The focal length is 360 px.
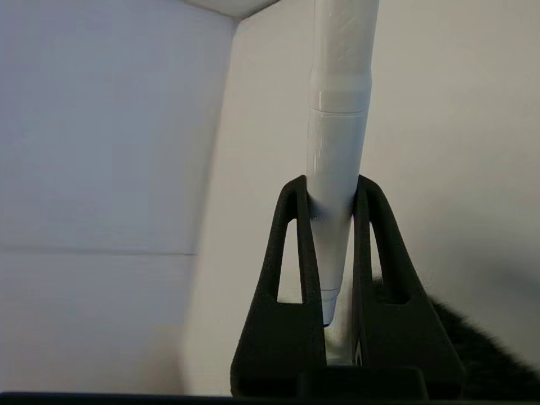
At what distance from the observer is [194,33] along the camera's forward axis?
1.877ft

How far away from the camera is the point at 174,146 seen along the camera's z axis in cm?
59.0

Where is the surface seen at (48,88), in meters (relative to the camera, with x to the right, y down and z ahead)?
(-0.305, -0.158, 0.519)

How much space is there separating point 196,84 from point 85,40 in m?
0.158

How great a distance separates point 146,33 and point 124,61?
0.174 ft

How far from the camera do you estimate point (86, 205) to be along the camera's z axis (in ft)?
1.837

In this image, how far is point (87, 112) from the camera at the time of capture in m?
0.541

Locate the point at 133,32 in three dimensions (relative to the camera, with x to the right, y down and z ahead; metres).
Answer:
(-0.199, -0.249, 0.544)

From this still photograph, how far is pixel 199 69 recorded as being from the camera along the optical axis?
58.3 cm

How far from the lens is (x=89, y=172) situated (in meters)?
0.554

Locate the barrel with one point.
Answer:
[334,147]

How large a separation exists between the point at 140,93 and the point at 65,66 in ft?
0.331

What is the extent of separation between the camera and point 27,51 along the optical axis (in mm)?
506

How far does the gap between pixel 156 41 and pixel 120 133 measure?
0.485ft

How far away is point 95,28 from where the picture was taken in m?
0.527
